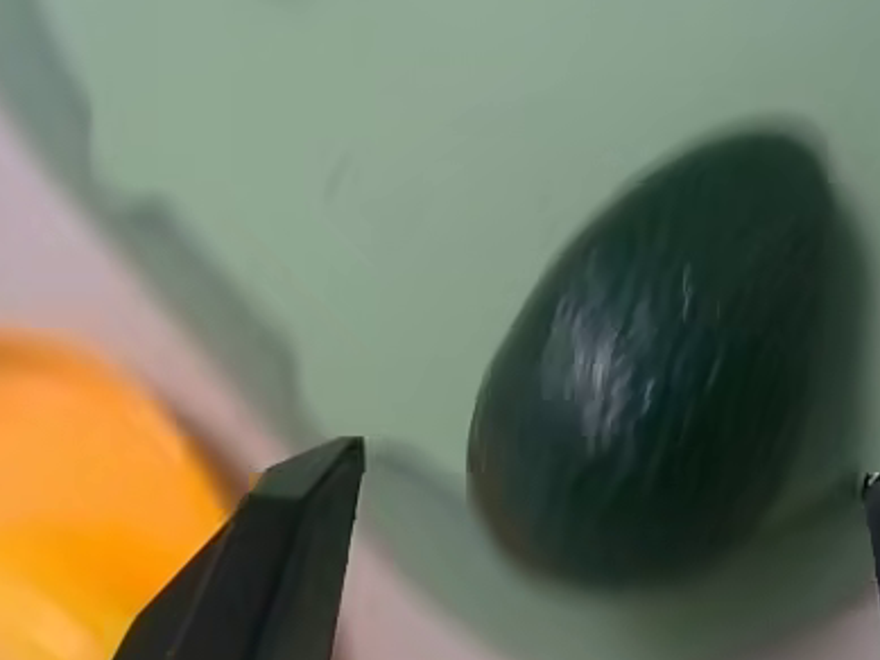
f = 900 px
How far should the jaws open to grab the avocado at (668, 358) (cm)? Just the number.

6.0

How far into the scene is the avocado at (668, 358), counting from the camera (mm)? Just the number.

147

